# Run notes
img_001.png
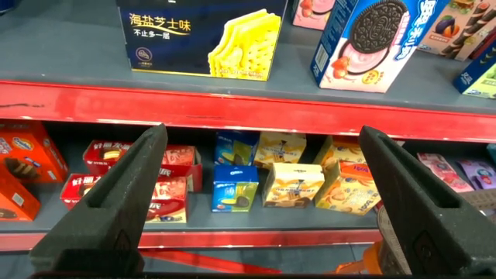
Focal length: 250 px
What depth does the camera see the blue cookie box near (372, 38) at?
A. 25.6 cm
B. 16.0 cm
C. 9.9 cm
A.
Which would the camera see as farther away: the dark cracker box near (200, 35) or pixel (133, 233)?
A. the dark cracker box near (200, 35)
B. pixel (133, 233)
A.
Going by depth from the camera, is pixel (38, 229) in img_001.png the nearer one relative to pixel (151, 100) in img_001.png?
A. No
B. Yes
A.
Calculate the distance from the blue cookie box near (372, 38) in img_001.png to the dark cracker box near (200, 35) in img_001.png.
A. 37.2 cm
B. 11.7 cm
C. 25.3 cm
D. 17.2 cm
D.
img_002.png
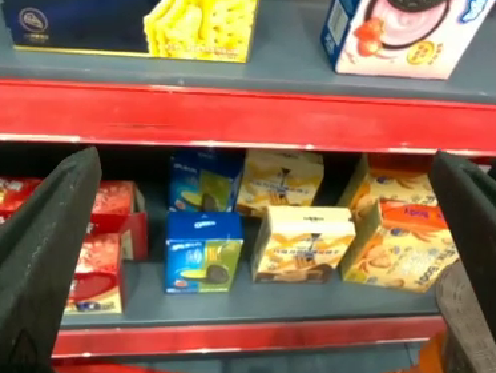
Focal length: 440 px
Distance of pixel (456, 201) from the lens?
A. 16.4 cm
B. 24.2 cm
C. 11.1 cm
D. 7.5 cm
C.
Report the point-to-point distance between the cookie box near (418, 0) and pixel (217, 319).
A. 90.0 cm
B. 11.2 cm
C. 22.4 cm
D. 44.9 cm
D.
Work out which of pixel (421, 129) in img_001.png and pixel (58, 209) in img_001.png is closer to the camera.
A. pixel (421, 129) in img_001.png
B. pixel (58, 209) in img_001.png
A.
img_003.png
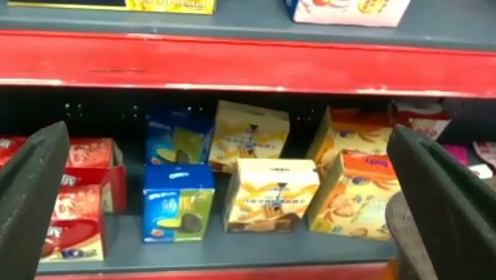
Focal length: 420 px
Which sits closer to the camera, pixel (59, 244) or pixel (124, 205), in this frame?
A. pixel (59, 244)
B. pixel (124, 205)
A.
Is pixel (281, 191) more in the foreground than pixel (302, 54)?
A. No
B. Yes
A.
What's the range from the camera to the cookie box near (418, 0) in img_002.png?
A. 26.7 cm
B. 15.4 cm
A.
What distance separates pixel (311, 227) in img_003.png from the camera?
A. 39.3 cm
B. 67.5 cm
B.
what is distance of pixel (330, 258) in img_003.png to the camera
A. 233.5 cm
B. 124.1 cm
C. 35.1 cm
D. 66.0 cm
D.
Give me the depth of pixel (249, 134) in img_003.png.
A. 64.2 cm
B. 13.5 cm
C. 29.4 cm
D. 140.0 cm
A.
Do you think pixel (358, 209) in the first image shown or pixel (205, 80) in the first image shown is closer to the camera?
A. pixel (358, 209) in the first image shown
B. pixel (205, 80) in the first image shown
B.
